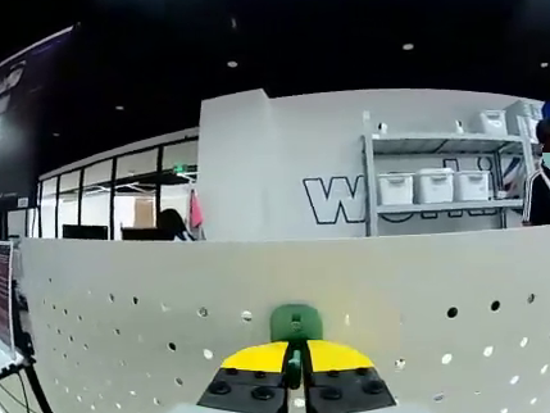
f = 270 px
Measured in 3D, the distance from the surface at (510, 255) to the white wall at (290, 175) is 2.63 m.
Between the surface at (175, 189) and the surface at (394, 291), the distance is 3.76 m.
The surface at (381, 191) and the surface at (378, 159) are 0.65 m apart.
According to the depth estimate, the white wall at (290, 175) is 2.70 m from the camera.
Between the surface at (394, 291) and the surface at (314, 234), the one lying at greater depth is the surface at (314, 234).
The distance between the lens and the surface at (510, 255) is 0.09 m.
